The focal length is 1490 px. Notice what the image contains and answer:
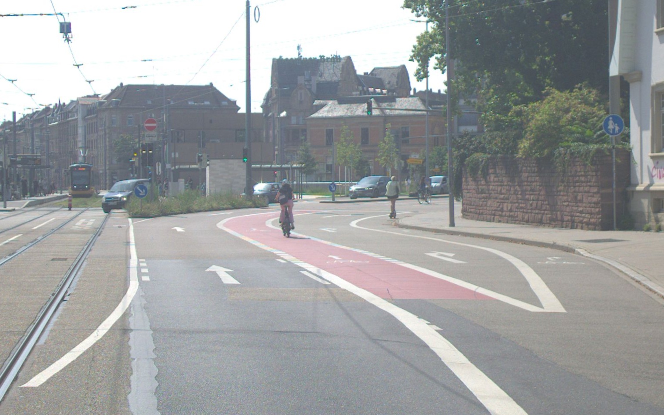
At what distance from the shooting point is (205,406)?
991 cm

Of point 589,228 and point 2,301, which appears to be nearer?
point 2,301

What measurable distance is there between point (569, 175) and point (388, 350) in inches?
1312

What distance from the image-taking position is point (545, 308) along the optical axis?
60.2 feet

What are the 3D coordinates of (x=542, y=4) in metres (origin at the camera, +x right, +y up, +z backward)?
(7.64, 7.30, -54.14)

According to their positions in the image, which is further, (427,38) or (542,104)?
(427,38)

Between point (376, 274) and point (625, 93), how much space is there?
74.8 ft

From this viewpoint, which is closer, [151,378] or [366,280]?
[151,378]

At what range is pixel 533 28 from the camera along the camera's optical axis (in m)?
53.7

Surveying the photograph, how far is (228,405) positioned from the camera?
9945mm

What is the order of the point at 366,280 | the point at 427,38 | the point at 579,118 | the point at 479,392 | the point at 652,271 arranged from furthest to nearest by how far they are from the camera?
the point at 427,38 > the point at 579,118 > the point at 652,271 > the point at 366,280 > the point at 479,392

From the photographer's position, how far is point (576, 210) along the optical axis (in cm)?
4544

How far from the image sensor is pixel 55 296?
1854cm

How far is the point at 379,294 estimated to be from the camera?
19.5 metres

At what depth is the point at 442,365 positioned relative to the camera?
41.4 ft

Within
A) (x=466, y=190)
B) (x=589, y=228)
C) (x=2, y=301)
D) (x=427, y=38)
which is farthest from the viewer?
(x=427, y=38)

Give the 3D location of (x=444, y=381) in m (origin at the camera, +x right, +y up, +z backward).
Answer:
(0.88, -1.35, -11.63)

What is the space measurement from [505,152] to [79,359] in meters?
42.7

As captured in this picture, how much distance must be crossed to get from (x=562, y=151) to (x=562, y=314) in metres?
29.6

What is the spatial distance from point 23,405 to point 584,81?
4369cm

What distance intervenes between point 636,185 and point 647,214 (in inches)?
38.1

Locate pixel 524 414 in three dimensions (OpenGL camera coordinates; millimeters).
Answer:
(1292, -1379, -9988)

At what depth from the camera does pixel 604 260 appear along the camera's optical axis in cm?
2785
